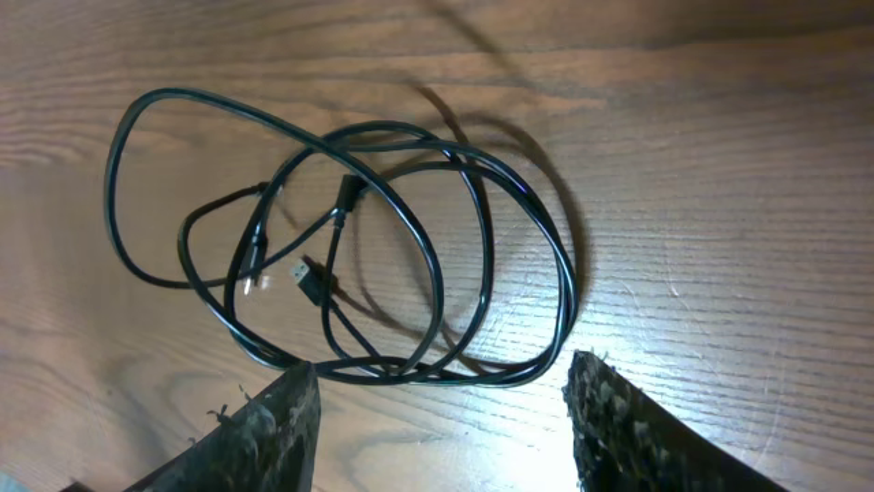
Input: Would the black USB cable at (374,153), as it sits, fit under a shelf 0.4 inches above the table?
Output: no
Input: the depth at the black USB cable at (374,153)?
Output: 9.9 inches
